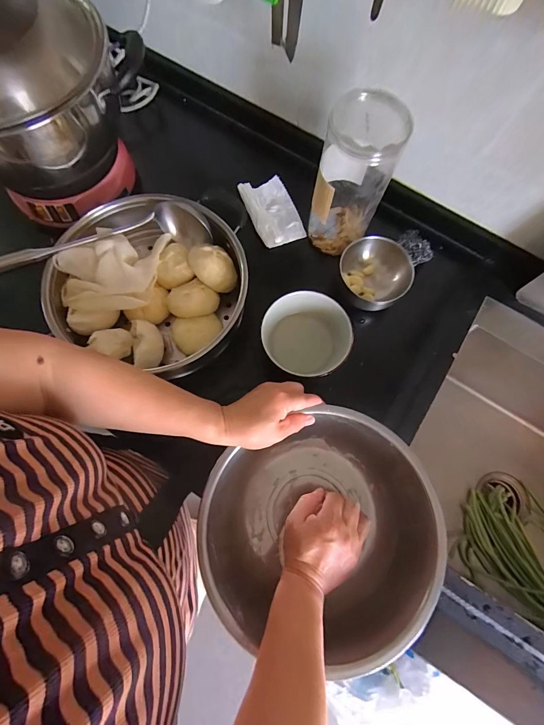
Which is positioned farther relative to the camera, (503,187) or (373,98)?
(503,187)

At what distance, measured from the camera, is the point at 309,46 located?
44.5 centimetres

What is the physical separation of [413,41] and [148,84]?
485 mm

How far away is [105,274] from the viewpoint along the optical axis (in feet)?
1.55

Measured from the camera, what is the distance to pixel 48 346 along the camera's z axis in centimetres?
28.9

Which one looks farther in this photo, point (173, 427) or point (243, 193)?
point (243, 193)

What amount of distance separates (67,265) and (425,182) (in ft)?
1.81

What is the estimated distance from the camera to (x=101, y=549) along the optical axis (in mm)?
208

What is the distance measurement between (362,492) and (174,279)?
41.7 centimetres

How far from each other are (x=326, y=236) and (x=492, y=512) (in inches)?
23.05

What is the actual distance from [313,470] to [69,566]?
13.21 inches

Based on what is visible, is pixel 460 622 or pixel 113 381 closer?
pixel 113 381

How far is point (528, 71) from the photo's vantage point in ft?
1.19

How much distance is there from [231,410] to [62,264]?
13.13 inches

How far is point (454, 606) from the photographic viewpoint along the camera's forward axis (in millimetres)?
421

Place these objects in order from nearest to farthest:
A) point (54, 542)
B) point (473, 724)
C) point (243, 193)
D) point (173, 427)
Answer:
point (54, 542) → point (173, 427) → point (243, 193) → point (473, 724)

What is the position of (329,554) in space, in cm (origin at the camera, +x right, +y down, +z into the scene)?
(6.4, 21.3, 35.9)

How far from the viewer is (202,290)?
1.572 ft

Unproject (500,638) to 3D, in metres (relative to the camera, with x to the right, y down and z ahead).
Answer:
(0.292, 0.352, 0.413)

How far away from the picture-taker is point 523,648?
1.343 feet

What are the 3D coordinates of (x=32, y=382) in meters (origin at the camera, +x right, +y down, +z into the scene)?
(-0.202, 0.017, 0.273)

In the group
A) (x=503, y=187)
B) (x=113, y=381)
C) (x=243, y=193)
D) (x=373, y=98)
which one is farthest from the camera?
(x=243, y=193)

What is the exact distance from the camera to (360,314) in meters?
0.53
